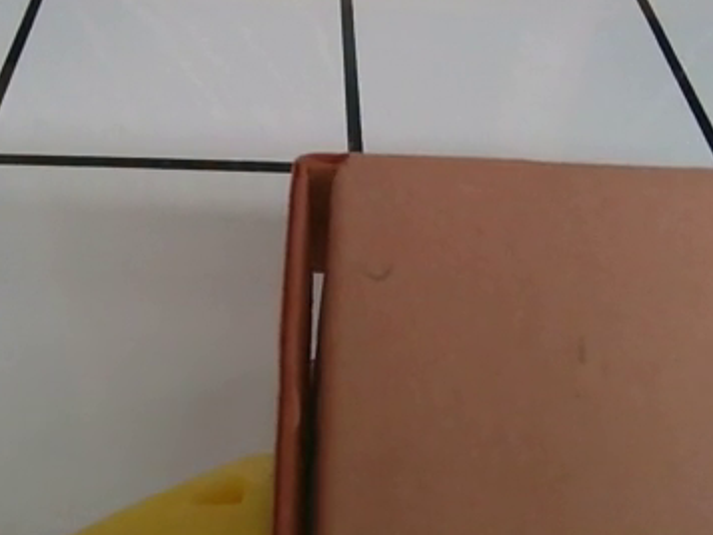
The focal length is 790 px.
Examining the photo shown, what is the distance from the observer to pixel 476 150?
0.697 feet

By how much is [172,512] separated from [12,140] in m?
0.154

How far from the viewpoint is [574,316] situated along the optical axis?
0.260ft

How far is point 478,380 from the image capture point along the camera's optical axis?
0.075 metres

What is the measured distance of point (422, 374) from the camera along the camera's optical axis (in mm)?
75

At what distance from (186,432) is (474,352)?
94 millimetres

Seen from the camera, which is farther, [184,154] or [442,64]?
[442,64]

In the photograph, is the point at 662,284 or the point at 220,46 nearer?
the point at 662,284

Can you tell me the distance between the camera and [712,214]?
8.9 cm

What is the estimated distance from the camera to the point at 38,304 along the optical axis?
0.171 m

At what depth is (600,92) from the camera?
23.2 centimetres

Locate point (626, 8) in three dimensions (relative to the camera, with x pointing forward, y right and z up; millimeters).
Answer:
(262, 89, 86)

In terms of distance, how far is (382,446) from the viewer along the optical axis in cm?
7.0

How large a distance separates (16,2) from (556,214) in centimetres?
21.4

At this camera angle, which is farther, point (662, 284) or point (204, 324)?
point (204, 324)

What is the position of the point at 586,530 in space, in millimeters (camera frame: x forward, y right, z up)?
(66, 18, -21)

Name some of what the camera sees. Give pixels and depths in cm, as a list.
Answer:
- upright box panel [626,426]: 7.2 cm

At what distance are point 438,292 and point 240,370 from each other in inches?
3.64
